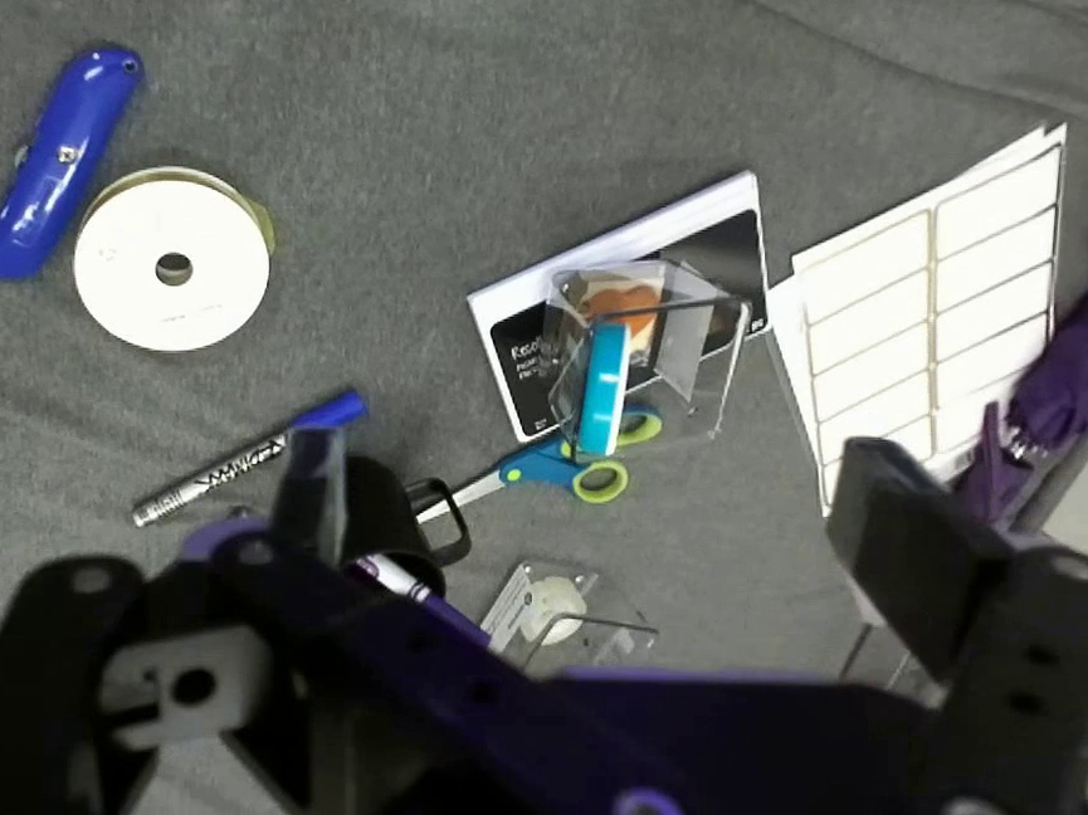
### Is the white disc at (170,258)'s width bigger than 20 cm?
no

### How far is the white disc at (170,258) from me, looking through this camera?
around 50.5 cm

